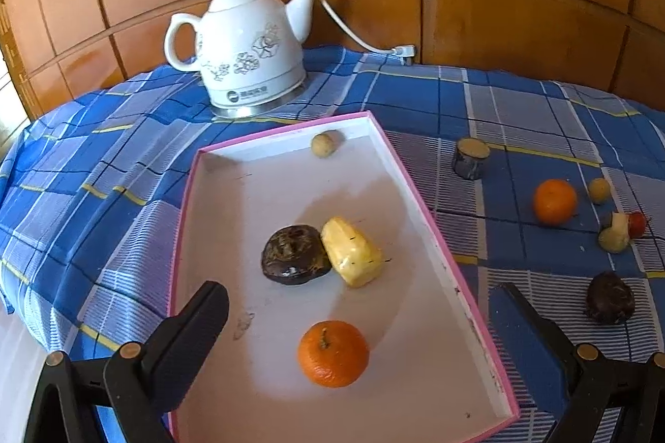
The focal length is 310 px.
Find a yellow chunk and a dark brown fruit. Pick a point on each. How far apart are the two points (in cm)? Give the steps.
Yellow chunk: pixel (353, 252), depth ~ 19.4 cm
Dark brown fruit: pixel (291, 254), depth ~ 19.9 cm
Gap in the image plane ~ 4.1 cm
Depth gap = 19.9 - 19.4 = 0.5 cm
Distance = sqrt(gap in the image plane**2 + depth gap**2) = sqrt(4.1**2 + 0.5**2) = 4.1 cm
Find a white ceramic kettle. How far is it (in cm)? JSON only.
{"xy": [248, 61], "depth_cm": 34.4}
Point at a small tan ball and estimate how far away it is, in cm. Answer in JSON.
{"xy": [323, 145], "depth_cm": 29.8}
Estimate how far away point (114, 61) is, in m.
0.593
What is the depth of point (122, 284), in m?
0.200
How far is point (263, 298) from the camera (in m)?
0.205
